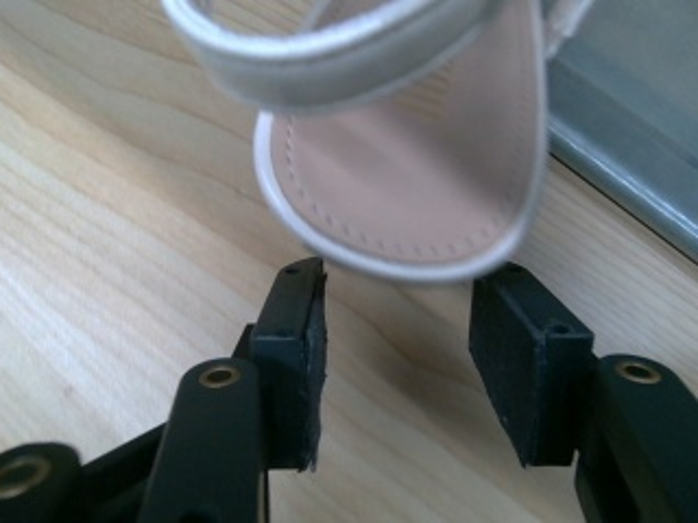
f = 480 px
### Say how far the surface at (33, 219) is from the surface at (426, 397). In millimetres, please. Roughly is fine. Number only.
129

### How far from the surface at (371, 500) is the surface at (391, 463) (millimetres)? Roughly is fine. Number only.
11

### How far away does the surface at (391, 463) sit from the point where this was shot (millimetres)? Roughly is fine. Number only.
132

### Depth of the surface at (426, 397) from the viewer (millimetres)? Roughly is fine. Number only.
136

